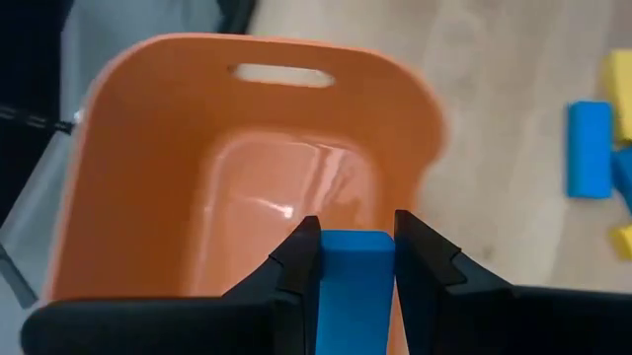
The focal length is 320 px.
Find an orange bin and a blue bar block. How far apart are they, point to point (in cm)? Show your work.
Orange bin: at (220, 154), depth ≈ 27.2 cm
Blue bar block: at (589, 124), depth ≈ 24.4 cm
Offset across the image ≈ 29.2 cm
Depth offset = 27.2 - 24.4 = 2.8 cm
Total distance = √(offset across the image² + depth offset²) = √(29.2² + 2.8²) = 29.3 cm
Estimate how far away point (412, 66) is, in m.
0.27
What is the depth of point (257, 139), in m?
0.27
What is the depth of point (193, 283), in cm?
26.2
